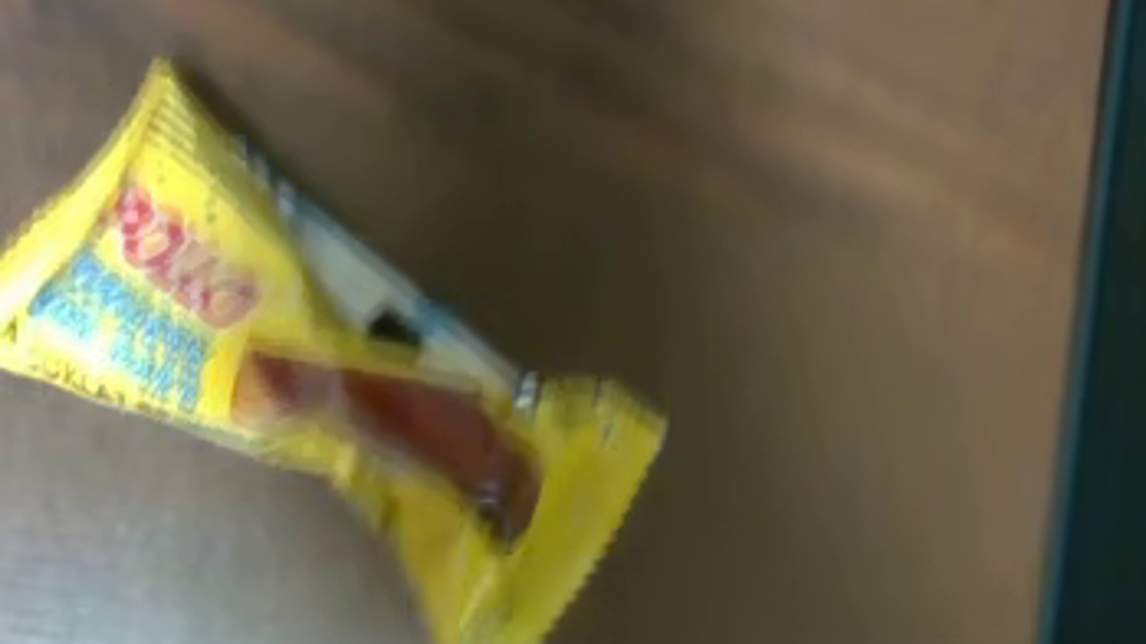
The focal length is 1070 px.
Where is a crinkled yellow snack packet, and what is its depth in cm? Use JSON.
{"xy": [178, 297], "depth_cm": 15.6}
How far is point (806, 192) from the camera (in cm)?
22.9
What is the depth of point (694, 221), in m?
0.219
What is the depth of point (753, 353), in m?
0.224
